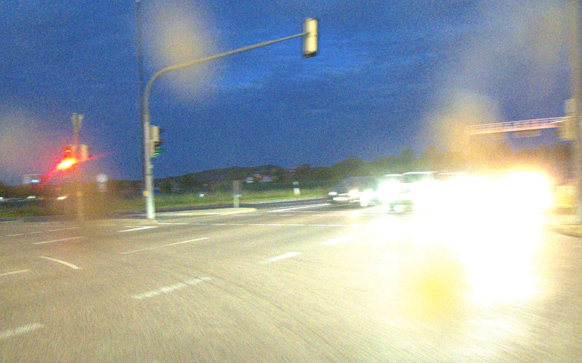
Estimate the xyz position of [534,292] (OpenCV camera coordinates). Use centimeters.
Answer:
(313, 136, 679)

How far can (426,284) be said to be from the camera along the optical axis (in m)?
7.48

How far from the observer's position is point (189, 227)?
1744cm

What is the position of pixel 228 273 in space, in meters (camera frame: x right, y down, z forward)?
(-1.06, 1.48, 9.00)

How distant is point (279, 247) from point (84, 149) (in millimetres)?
11903

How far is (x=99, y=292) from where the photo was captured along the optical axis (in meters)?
7.62

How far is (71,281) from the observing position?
28.3 feet

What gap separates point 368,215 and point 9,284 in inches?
547

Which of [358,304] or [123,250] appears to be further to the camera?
[123,250]

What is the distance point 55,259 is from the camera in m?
11.1

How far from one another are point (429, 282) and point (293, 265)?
274cm

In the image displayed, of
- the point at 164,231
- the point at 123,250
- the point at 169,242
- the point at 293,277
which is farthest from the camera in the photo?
the point at 164,231

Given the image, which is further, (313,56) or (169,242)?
(313,56)

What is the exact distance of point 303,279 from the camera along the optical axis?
819 centimetres

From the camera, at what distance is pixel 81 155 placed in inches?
821

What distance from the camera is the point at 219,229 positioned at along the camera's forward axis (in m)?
16.3

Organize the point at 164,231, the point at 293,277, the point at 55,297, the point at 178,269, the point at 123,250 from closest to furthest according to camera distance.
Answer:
the point at 55,297 < the point at 293,277 < the point at 178,269 < the point at 123,250 < the point at 164,231

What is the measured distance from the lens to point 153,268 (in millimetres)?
9671

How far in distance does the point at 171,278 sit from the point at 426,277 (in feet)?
13.1

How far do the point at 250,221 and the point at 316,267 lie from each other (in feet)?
33.5

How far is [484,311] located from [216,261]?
224 inches

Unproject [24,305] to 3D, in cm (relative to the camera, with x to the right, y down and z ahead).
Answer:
(-348, 154, 696)

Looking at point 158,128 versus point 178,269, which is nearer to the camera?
point 178,269
